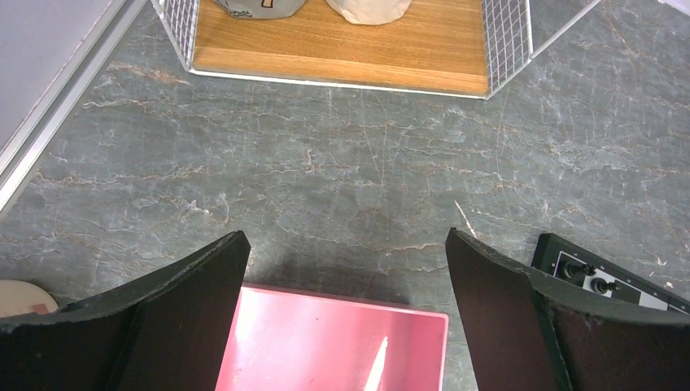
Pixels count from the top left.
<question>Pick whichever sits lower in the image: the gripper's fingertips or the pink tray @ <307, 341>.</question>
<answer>In the image, the pink tray @ <307, 341> appears lower than the gripper's fingertips.</answer>
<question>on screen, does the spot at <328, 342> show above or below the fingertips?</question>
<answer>The spot at <328, 342> appears below the fingertips in the picture.</answer>
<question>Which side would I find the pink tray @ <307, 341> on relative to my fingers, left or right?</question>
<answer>Going by the photo, left.</answer>
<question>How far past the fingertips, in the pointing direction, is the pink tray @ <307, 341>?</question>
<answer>I'd say 13 mm.</answer>
